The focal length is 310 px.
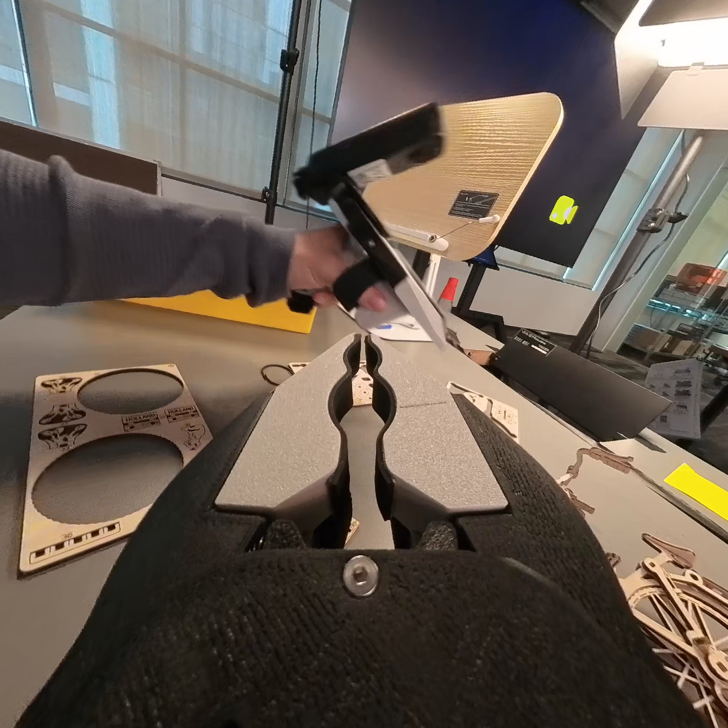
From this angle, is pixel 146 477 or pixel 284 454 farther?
pixel 146 477

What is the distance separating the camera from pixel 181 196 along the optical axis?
89.98 inches

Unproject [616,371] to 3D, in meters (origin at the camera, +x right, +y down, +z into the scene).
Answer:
(2.970, 0.082, 3.589)

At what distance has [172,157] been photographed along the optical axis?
2209 millimetres

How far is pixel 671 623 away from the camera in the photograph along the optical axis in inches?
6.38

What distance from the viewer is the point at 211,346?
0.34 meters

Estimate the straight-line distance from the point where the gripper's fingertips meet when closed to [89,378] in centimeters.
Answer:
23.4

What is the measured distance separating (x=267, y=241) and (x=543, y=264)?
4.42 metres

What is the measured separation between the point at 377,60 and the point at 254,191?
1.60m

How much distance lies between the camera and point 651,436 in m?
0.42

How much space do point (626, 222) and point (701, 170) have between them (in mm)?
750

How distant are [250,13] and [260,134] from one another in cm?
64.0

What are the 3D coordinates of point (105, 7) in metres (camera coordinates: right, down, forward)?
(-1.519, -2.094, 1.796)

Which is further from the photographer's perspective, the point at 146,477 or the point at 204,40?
the point at 204,40

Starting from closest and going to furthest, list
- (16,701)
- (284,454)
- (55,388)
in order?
(284,454) → (16,701) → (55,388)

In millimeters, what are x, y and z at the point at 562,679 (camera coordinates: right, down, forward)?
(26, 41, 40)

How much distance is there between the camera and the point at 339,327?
507 mm

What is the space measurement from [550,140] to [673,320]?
19.561ft

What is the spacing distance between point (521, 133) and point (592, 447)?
0.42m

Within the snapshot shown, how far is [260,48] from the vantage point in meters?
2.09

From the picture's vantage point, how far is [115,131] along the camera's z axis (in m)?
2.05

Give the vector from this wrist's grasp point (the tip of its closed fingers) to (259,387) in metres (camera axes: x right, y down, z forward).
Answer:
(-0.100, 0.036, 0.140)

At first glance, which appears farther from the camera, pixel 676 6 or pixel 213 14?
pixel 213 14

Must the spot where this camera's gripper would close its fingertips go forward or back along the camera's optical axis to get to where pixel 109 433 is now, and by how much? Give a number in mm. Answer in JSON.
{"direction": "forward", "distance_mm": 47}

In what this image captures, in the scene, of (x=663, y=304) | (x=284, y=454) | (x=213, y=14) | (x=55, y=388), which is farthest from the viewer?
(x=663, y=304)

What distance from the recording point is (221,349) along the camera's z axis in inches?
13.46

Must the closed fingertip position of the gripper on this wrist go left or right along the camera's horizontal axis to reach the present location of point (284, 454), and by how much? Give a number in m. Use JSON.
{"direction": "left", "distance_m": 0.019}
